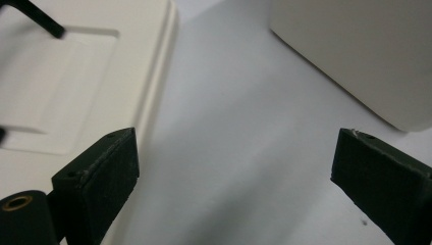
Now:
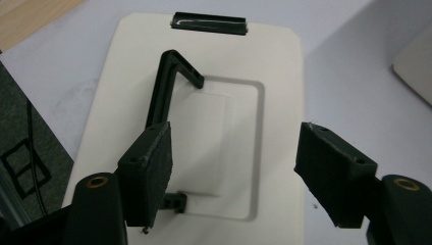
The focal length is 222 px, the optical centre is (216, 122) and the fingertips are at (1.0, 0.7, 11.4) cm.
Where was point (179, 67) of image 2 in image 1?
[14, 3]
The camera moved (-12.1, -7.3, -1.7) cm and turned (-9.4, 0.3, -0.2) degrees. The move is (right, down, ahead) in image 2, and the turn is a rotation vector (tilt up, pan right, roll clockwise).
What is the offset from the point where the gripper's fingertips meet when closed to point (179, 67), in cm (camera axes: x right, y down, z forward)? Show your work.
Match in image 1: (14, 3)
Lens distortion: small
With the camera's turn undone = (14, 3) rotated by (9.4, -0.3, 0.2) degrees = (-11, -51)
Parallax in x = -11 - 179 = -190 px
Pixels from centre = -11 - 216 = -227 px
Depth = (focal length * move right - pixels from centre * move ahead) / parallax = (222 * (-12.1) - (-227) * (-1.7)) / (-190) = (-2686.2 - 385.9) / (-190) = -3072.1 / (-190) = 16.2 cm
Right of the camera = (x - centre x) * depth / focal length = (179 - 216) * 16.2 / 222 = -2.7 cm
Down from the camera = (y - centre y) * depth / focal length = (67 - 122) * 16.2 / 222 = -4.0 cm
From the fingertips = (right, down, depth) - fingertips = (-2.7, -4.0, 16.2) - (1.0, 0.7, 11.4) = (-3.7, -4.7, 4.8) cm
Between the fingers? no
